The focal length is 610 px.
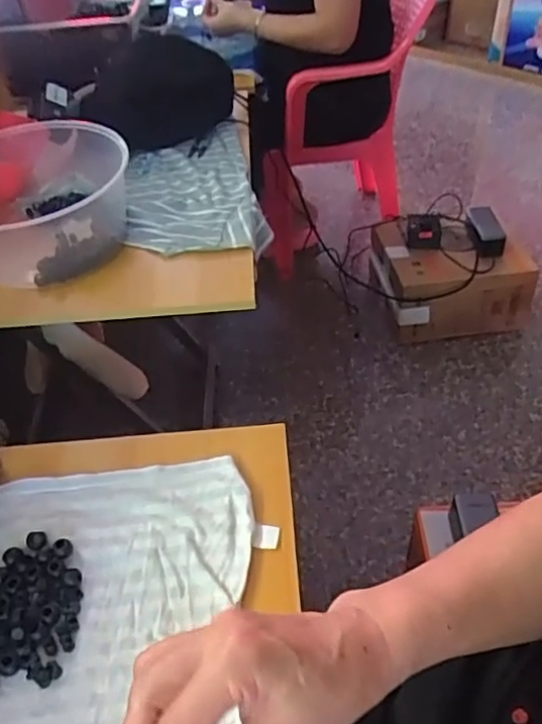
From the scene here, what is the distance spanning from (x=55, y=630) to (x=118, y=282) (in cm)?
37.7

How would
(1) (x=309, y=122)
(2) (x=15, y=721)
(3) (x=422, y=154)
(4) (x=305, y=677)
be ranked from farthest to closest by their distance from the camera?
(3) (x=422, y=154) > (1) (x=309, y=122) > (2) (x=15, y=721) > (4) (x=305, y=677)

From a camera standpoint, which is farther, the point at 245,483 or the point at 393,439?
the point at 393,439

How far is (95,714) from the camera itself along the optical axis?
406mm

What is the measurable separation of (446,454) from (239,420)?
1.341 feet

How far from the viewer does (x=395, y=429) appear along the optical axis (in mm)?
1194

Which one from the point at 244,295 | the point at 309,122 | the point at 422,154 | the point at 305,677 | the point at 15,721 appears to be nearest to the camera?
the point at 305,677

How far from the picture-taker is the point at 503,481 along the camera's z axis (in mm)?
1096

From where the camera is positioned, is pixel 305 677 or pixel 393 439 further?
pixel 393 439

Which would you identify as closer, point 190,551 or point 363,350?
point 190,551

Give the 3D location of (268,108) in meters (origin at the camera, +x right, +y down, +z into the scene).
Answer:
(-0.004, -0.562, 1.342)

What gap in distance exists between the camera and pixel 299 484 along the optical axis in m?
1.116

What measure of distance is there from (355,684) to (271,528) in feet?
0.676

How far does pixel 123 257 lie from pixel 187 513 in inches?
13.53

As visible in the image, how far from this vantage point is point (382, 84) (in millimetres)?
1270

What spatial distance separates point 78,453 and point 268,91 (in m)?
1.012

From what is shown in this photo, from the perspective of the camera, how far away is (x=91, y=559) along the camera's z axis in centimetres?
48.4

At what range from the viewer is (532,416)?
1.200m

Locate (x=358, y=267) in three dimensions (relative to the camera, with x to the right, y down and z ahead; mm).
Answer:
(226, -245, 1562)

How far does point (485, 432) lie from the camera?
46.21 inches

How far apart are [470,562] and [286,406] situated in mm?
901

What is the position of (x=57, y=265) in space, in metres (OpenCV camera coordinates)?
(-0.240, -0.109, 0.679)

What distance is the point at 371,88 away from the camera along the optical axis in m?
1.293
